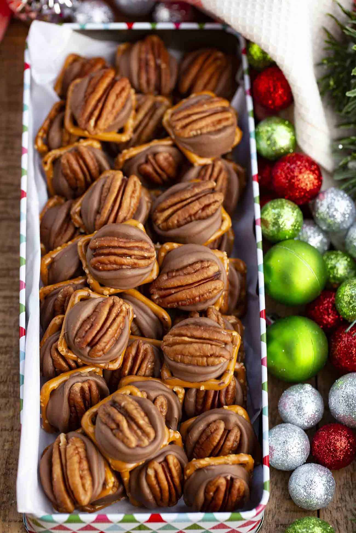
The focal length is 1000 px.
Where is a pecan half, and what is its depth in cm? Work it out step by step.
Location: (71, 472)
Edge pixels: (69, 511), (73, 432)
Apparent span = √((73 − 69)² + (511 − 432)²) = 79 px
Real span ≈ 3.3 cm
Depth = focal length × real span ÷ apparent span = 1000 × 3.3 ÷ 79 = 41.8 cm
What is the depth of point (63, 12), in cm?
53.0
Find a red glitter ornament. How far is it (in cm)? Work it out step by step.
Location: (296, 178)
Edge pixels: (278, 160), (315, 195)
Apparent span = √((315 − 278)² + (195 − 160)²) = 51 px
Real span ≈ 2.5 cm
Depth = focal length × real span ÷ apparent span = 1000 × 2.5 ÷ 51 = 49.0 cm
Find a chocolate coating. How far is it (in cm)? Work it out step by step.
Location: (92, 464)
Edge pixels: (39, 478), (103, 460)
Apparent span = √((103 − 39)² + (478 − 460)²) = 66 px
Real span ≈ 2.7 cm
Depth = focal length × real span ÷ apparent span = 1000 × 2.7 ÷ 66 = 40.9 cm
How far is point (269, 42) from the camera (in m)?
0.48
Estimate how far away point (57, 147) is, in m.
0.49
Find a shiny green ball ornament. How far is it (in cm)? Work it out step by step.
Location: (295, 348)
Edge pixels: (294, 381), (297, 316)
Apparent span = √((297 − 294)² + (381 − 316)²) = 65 px
Real span ≈ 3.0 cm
Depth = focal length × real span ÷ apparent span = 1000 × 3.0 ÷ 65 = 46.2 cm
